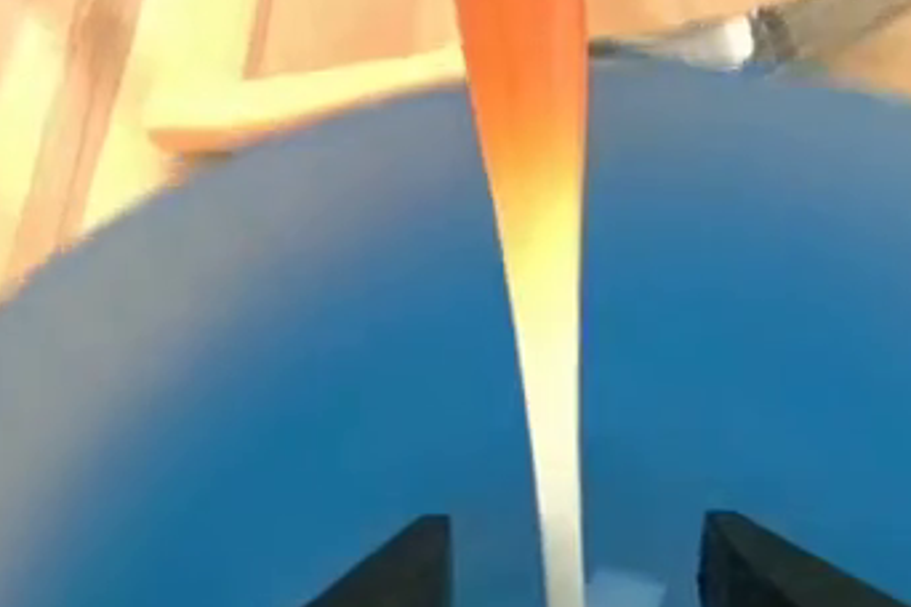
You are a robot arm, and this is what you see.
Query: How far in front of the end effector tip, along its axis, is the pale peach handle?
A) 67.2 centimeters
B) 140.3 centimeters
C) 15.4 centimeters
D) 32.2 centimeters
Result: C) 15.4 centimeters
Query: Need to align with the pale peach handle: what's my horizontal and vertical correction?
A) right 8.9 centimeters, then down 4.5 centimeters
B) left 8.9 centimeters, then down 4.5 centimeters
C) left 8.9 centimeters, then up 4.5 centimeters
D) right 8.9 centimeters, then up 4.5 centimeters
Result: C) left 8.9 centimeters, then up 4.5 centimeters
